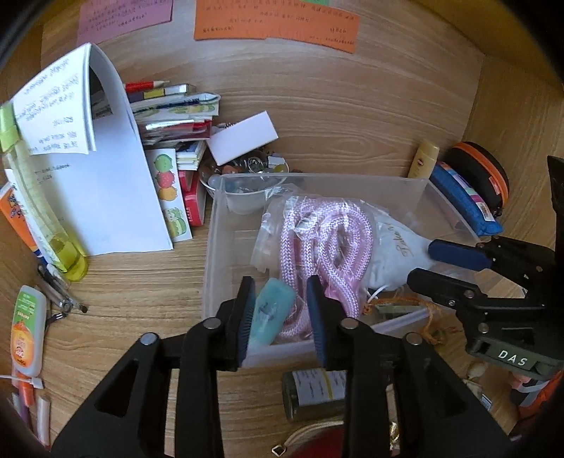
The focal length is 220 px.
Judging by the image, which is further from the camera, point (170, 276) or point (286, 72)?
point (286, 72)

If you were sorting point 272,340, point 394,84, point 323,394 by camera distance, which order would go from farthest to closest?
point 394,84, point 272,340, point 323,394

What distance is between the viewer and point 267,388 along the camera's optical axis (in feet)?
0.434

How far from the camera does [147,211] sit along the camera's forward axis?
0.182m

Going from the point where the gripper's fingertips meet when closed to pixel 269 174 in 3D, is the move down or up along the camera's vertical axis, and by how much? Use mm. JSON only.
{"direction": "up", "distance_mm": 86}

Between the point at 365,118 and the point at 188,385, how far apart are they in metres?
0.360

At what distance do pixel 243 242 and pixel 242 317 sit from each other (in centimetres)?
15.7

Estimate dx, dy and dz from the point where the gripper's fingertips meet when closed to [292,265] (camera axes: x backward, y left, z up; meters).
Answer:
(-0.015, -0.007, 0.010)

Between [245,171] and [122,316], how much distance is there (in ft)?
0.650

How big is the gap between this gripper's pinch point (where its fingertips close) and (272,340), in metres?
0.044

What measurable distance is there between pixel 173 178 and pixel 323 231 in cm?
14.3

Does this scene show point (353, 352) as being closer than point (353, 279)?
Yes

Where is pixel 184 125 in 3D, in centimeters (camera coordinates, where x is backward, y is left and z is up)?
(-15.1, 8.0, 8.5)

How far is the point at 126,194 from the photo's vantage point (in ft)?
0.534

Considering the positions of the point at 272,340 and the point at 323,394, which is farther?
the point at 272,340

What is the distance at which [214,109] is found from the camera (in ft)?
0.548

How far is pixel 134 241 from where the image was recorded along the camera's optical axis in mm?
202

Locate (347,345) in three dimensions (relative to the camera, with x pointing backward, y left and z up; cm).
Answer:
(-6.8, -2.4, -4.3)

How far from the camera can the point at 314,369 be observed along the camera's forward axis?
0.116 meters

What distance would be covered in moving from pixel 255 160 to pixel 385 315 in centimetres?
20.5

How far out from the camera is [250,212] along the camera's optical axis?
23.6 cm

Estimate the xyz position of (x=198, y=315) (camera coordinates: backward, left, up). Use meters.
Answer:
(-0.171, 0.074, -0.077)

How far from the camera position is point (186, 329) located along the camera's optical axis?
0.522ft

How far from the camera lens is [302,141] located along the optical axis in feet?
0.982

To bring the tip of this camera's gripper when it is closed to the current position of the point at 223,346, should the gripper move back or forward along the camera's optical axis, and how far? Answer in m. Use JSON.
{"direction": "back", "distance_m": 0.063}

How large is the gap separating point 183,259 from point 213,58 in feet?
0.790

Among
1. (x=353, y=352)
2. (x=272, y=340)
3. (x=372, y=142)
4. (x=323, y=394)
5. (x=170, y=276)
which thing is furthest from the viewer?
(x=372, y=142)
